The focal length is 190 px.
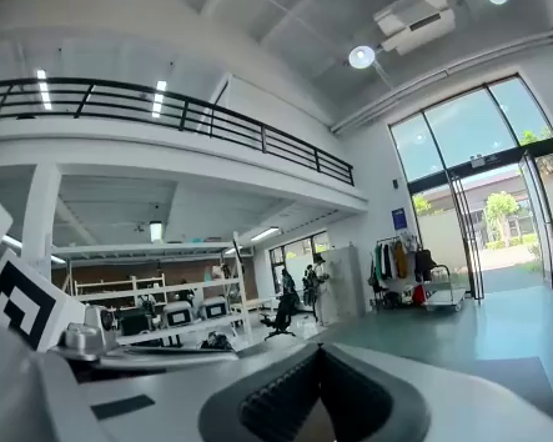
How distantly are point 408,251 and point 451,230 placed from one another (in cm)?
105.0

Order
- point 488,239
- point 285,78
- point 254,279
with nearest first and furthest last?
point 488,239 → point 285,78 → point 254,279

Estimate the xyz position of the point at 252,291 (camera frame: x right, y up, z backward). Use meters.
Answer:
(-0.834, -2.275, -5.957)

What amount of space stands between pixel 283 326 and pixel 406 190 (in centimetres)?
380.9

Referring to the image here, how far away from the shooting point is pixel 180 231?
14.716ft

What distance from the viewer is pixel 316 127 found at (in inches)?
169.58

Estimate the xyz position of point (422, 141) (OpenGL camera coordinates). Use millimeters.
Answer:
(3118, 1926, -3317)

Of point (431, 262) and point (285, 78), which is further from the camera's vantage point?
point (285, 78)

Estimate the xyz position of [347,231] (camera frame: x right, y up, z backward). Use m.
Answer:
(1.749, -0.239, -4.419)

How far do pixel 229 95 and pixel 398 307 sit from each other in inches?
200.40

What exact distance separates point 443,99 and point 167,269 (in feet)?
28.607

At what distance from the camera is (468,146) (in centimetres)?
249.5

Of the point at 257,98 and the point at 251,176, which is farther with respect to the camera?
the point at 257,98

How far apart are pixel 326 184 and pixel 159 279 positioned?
5647 millimetres

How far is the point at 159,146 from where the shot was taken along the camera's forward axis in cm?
192.0

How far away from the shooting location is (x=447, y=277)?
231.8cm

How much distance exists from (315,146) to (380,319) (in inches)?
141.77

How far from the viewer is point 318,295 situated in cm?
391.7

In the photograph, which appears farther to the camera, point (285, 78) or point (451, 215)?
point (285, 78)

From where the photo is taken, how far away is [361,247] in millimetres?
4055

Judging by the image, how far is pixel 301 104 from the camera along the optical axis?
13.300 feet

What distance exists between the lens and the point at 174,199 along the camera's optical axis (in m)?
2.673

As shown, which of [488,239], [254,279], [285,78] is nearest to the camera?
[488,239]
